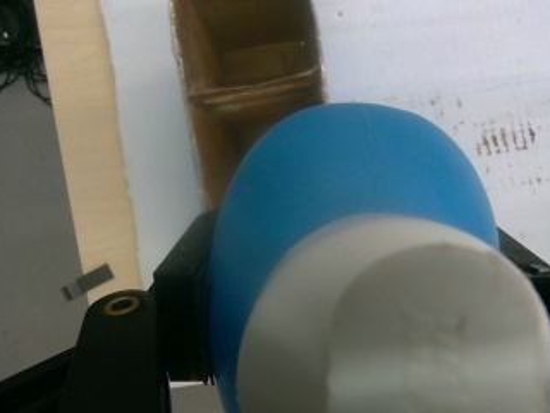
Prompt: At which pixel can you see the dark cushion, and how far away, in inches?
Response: I don't see any dark cushion in this image.

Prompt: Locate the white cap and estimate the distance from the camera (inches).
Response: <396, 320>, 2 inches

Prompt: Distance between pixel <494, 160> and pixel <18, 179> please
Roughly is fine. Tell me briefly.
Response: 51 inches or so.

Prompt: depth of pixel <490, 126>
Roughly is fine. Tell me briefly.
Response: Somewhere near 17 inches.

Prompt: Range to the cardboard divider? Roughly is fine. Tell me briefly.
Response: About 12 inches from the camera.

